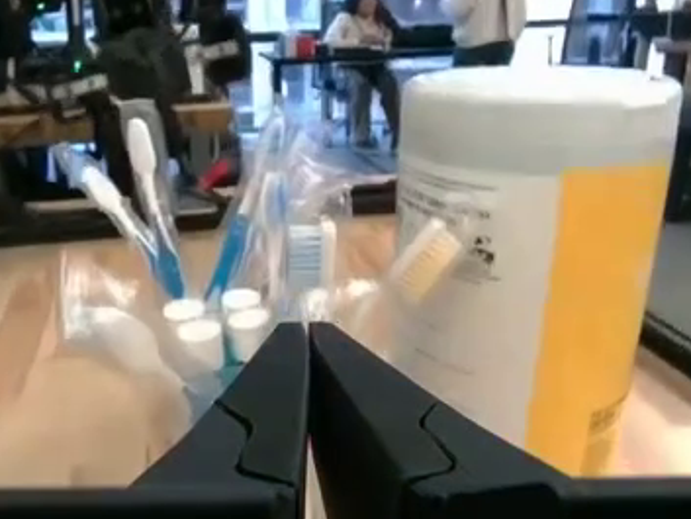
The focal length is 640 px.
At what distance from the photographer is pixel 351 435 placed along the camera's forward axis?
7.9 centimetres

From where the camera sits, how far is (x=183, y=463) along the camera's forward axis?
0.061 meters

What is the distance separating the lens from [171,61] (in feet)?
1.752

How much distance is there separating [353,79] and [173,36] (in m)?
3.945

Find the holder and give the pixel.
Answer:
(202, 343)

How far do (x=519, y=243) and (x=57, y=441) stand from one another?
29.9 centimetres

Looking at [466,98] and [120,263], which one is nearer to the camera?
[466,98]

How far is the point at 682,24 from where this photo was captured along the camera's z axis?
380.9 cm

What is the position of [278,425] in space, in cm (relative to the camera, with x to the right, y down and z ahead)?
(-0.7, 1.8, 7.0)

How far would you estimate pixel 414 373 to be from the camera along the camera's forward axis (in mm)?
293

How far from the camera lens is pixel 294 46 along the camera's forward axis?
412.8 cm

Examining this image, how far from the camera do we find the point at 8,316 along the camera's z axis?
0.526 m

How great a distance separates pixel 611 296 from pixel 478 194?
0.066 m

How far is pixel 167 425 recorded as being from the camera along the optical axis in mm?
395

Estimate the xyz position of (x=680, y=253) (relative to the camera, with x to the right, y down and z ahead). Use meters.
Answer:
(1.403, -0.027, 2.921)

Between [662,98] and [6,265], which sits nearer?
[662,98]

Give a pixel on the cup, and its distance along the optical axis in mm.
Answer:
[247, 331], 323 mm

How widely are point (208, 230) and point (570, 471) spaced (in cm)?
53.8

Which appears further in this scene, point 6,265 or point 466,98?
point 6,265
